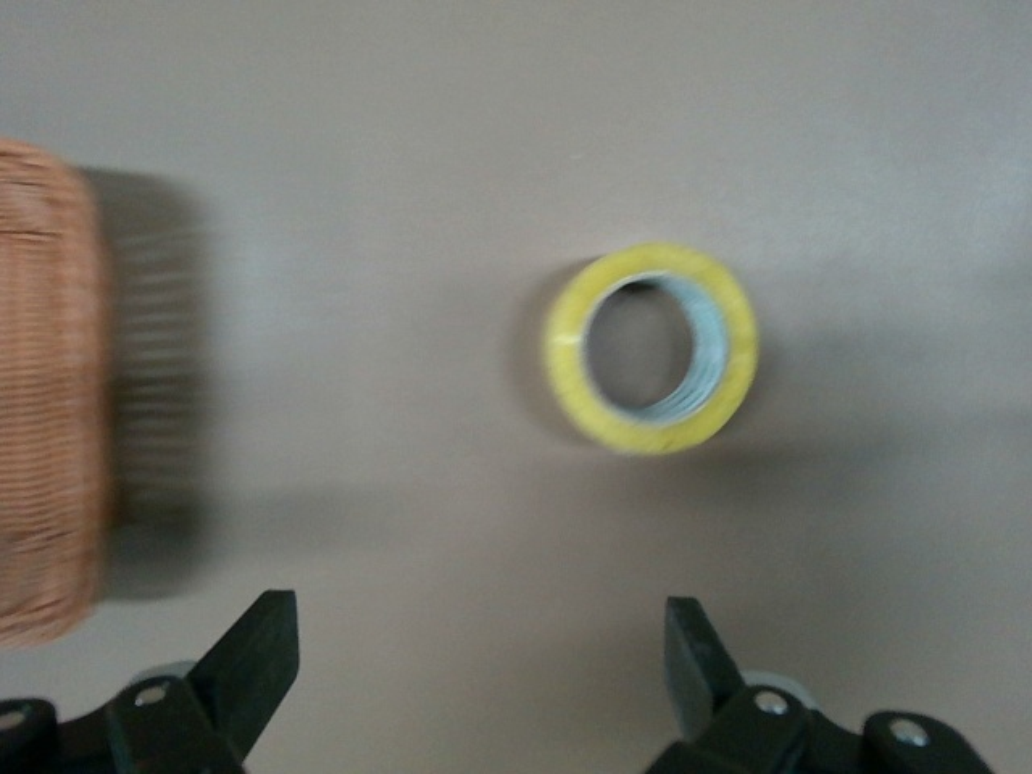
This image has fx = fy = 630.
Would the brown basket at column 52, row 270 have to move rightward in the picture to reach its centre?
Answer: yes
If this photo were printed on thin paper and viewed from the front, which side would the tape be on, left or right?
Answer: right
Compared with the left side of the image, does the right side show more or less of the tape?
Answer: more
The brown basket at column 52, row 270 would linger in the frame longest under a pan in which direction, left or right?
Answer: left
